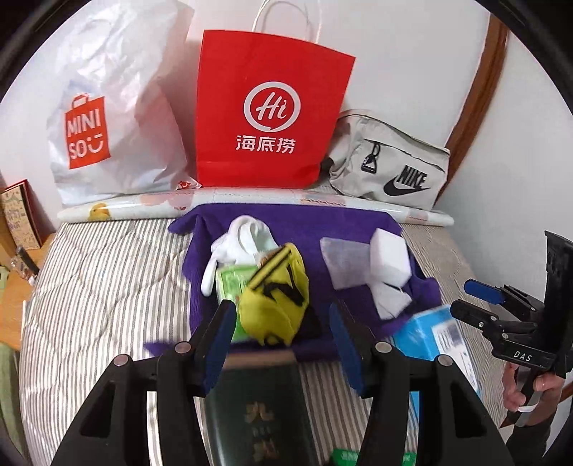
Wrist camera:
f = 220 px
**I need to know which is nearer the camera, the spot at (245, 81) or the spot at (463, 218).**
The spot at (245, 81) is nearer the lens.

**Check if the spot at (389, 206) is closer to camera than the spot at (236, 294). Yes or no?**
no

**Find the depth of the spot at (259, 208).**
About 31.0 cm.

